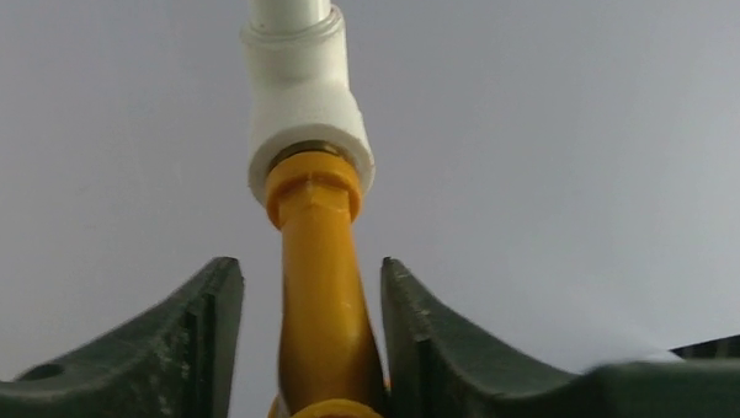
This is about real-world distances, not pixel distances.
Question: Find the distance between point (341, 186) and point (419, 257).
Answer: Roughly 54.8 cm in a straight line.

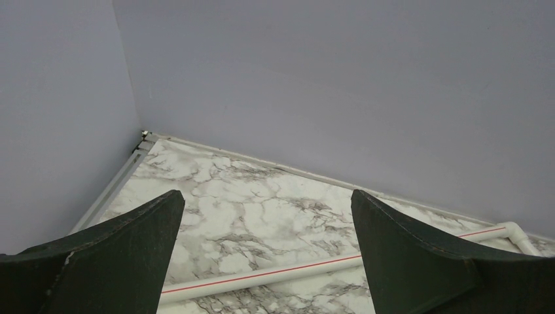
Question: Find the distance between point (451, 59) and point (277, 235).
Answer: Roughly 42.4 cm in a straight line.

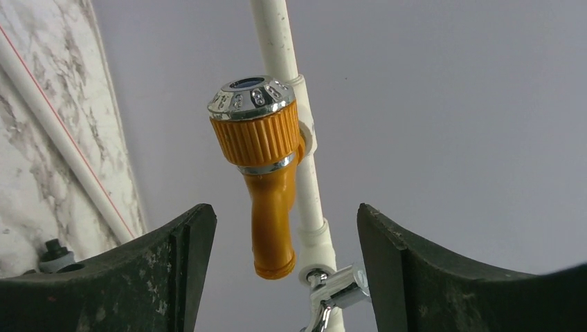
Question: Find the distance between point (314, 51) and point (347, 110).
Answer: Roughly 13.8 cm in a straight line.

